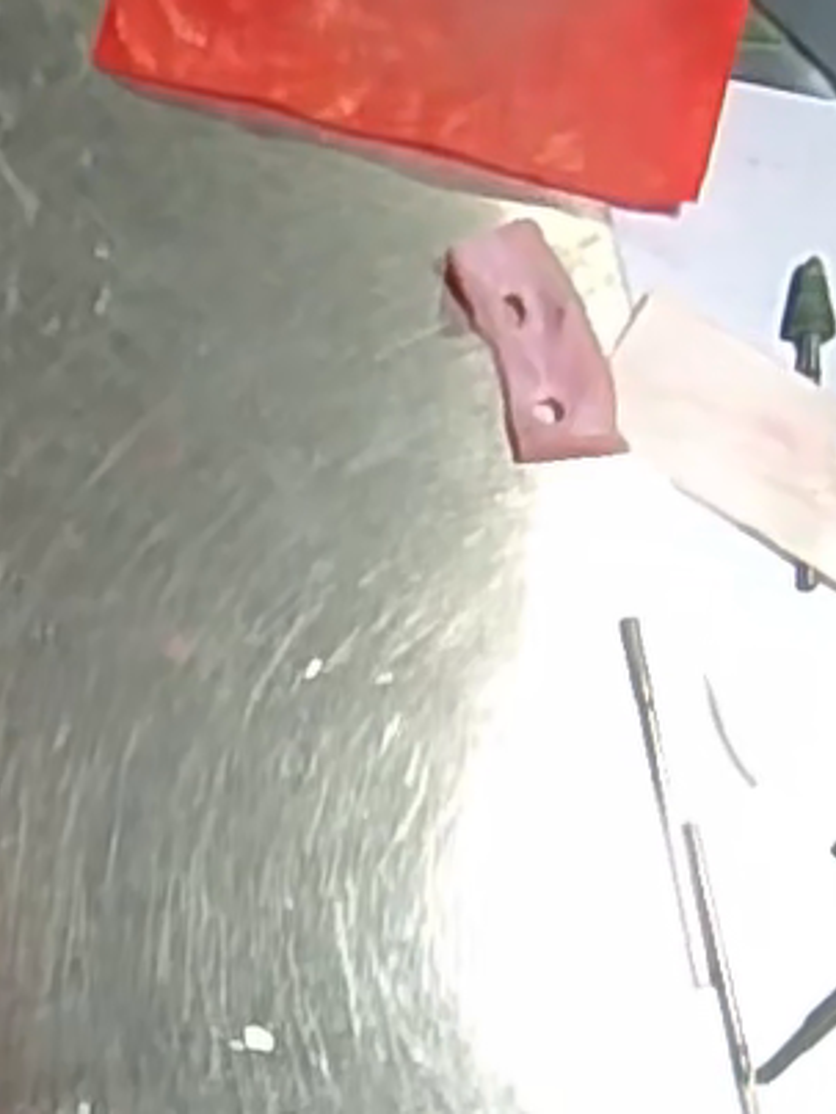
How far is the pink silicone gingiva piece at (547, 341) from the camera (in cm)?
20.0
